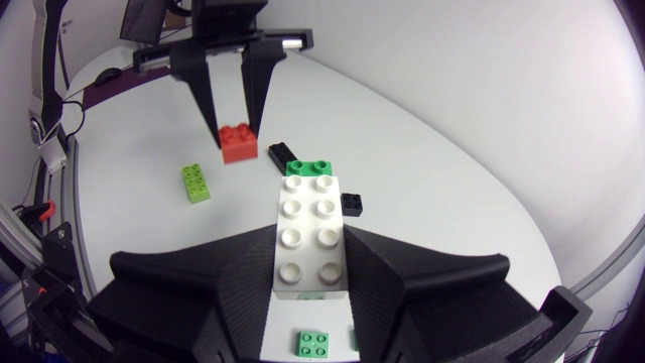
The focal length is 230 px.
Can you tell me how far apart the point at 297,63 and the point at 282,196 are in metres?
0.81

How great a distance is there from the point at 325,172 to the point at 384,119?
0.52 metres

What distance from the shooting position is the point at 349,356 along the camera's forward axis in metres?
0.20

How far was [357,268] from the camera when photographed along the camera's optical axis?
0.257 feet

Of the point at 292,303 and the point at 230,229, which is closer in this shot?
the point at 292,303

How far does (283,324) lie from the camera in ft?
0.73

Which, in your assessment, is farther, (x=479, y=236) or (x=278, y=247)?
(x=479, y=236)

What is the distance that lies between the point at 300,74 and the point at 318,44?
0.20 meters

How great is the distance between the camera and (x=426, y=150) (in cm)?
54.1

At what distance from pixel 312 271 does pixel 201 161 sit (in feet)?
1.14

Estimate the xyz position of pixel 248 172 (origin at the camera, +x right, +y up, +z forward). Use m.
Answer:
(-0.110, -0.005, 0.377)

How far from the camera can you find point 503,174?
0.53 metres

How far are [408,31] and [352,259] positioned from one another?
71.2 centimetres

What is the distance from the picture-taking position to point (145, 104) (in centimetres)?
46.9

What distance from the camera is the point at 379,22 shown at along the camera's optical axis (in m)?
0.61

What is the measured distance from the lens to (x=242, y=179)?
0.36 meters

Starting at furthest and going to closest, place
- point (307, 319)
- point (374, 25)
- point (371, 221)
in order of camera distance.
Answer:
point (374, 25) > point (371, 221) > point (307, 319)

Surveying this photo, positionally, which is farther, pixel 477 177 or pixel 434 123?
pixel 434 123

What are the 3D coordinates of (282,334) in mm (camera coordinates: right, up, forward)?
(-36, -188, 212)

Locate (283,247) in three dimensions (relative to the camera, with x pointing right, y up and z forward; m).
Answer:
(-0.014, -0.036, 0.102)

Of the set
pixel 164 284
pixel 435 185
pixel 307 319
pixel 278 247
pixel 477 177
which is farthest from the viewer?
pixel 477 177

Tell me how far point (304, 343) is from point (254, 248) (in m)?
0.20

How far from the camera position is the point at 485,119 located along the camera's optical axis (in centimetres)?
51.8
